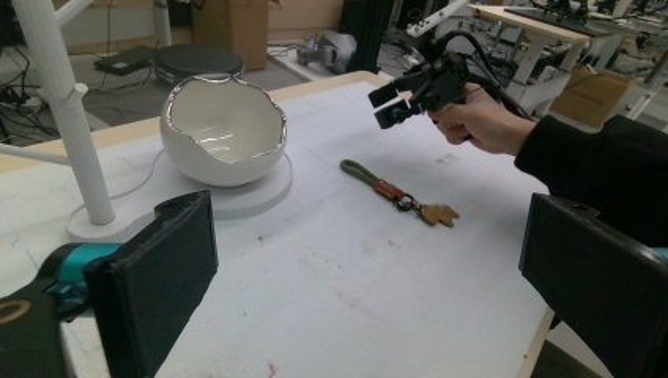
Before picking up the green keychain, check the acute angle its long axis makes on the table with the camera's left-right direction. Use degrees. 32
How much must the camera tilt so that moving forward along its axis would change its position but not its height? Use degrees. 38
